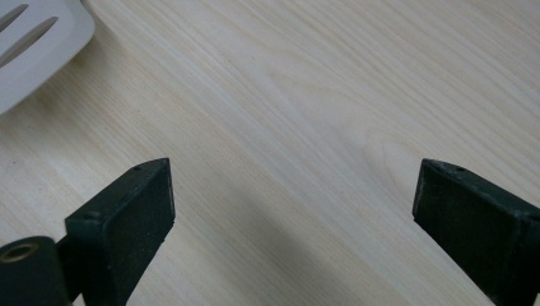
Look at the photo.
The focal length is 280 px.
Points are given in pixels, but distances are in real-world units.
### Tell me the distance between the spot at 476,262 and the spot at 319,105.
About 13.1 cm

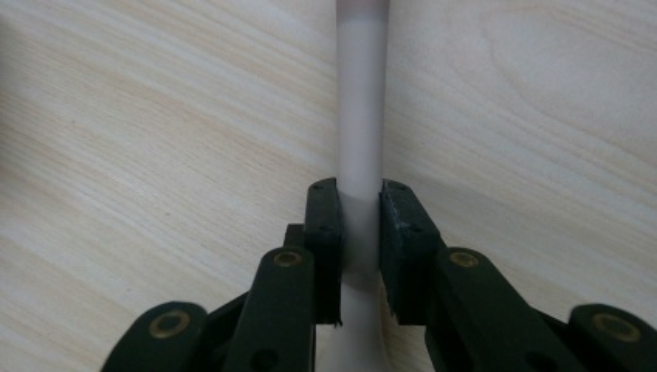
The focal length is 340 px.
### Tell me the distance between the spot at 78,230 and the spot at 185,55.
About 8.2 cm

